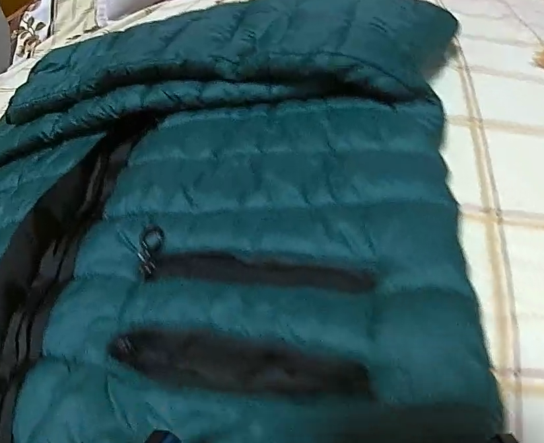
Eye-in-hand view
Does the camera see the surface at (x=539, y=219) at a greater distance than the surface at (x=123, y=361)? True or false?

true

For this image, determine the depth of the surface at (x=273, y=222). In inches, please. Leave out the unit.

7.6

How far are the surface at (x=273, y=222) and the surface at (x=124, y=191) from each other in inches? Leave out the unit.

4.2

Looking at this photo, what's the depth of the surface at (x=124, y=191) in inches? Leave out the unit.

9.5

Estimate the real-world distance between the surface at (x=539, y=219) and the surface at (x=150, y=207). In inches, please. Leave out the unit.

8.6

